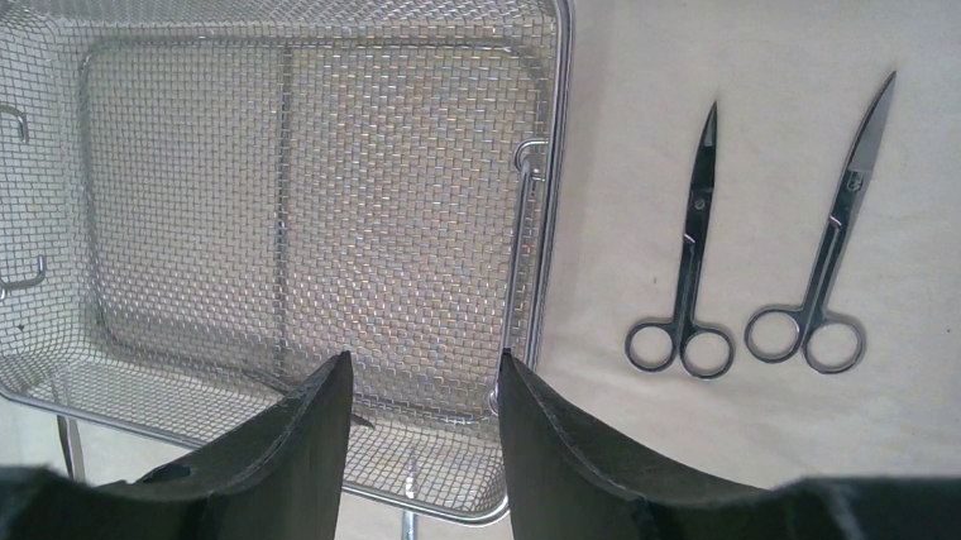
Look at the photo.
the scissors at x=809, y=316 distance from fingertips:
21.7cm
